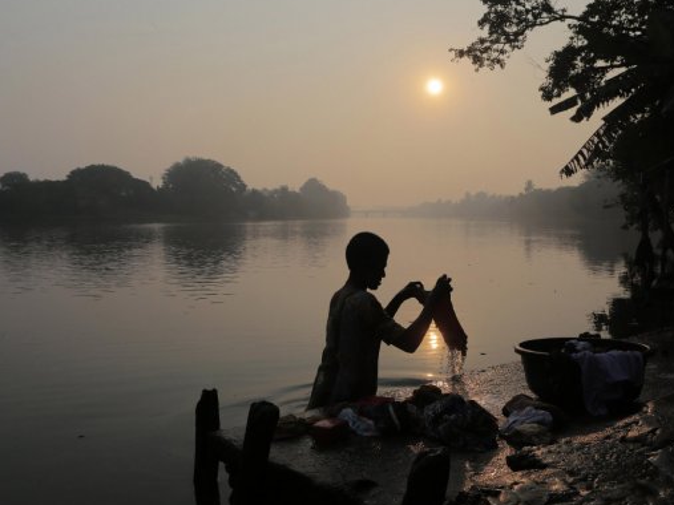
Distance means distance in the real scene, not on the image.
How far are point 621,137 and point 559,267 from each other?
21713 millimetres

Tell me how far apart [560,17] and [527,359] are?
22.1 m

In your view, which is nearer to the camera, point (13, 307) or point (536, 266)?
point (13, 307)

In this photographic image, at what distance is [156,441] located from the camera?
34.9 feet

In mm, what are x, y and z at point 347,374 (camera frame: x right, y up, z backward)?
(95, -1089, -6321)

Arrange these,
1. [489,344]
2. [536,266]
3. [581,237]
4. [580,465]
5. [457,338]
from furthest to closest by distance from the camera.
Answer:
[581,237] → [536,266] → [489,344] → [457,338] → [580,465]

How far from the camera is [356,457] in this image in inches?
221

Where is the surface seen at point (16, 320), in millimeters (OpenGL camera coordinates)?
(-9834, -2104, -21672)

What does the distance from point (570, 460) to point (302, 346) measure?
13051 millimetres

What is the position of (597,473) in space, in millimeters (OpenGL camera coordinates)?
(1862, -1583, -5048)

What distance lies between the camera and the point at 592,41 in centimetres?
1876

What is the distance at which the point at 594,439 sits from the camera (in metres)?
5.83

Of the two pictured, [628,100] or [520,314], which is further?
[520,314]

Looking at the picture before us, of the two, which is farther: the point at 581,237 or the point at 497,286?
the point at 581,237

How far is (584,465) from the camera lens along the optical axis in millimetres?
5208

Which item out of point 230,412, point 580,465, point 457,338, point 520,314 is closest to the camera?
point 580,465

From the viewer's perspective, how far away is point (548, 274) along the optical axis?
37102mm

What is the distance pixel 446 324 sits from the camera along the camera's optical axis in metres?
6.50

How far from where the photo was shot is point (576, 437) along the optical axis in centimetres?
600

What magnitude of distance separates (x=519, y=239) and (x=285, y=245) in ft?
89.4

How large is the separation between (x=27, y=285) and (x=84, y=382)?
18.8m

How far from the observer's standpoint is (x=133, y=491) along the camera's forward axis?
8.77 metres

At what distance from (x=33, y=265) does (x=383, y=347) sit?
2999 centimetres
